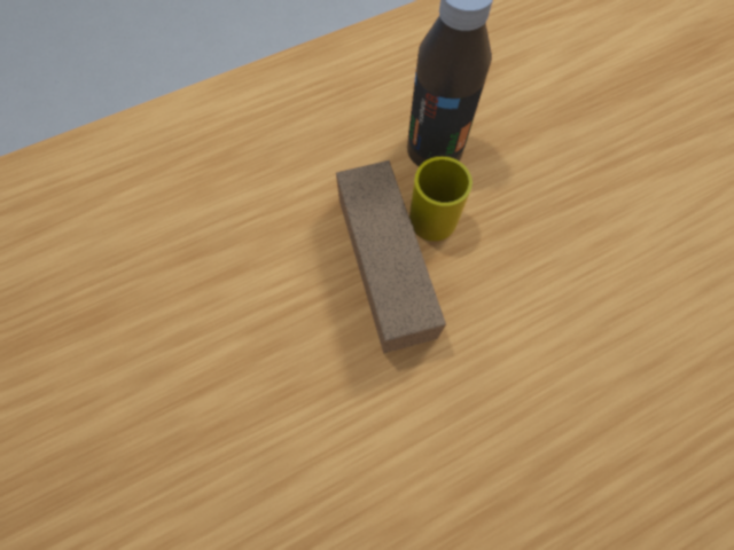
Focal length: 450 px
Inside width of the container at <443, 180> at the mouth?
3.5cm
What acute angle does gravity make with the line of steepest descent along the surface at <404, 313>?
90 degrees
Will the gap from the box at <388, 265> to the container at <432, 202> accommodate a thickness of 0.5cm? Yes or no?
Yes
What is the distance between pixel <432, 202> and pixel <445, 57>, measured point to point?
9.0cm
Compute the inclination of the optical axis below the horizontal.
69 degrees
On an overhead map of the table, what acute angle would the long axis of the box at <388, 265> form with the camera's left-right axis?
75 degrees
